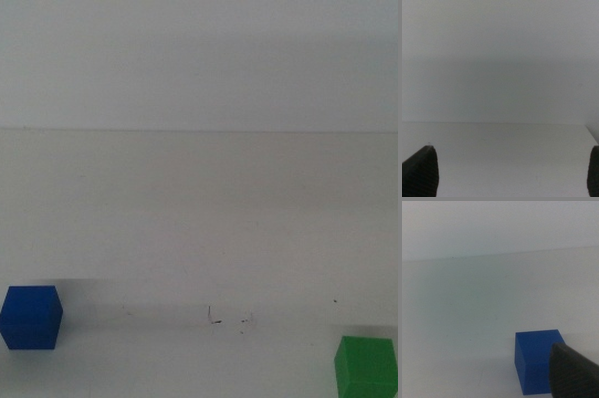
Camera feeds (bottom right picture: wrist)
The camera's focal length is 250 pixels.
<question>does the blue cube located at (539, 360) fall within 0.07 m of gripper tips
Answer yes or no.</question>
<answer>no</answer>
